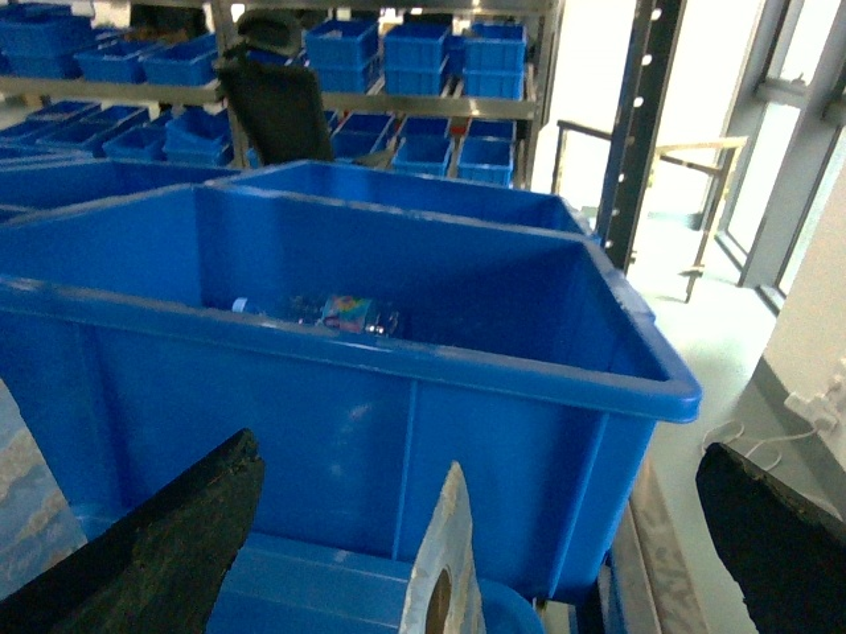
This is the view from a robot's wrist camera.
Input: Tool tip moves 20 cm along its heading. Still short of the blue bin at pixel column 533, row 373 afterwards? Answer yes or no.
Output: no
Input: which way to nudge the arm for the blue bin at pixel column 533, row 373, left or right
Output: right
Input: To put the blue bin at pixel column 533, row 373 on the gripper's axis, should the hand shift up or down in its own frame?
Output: down
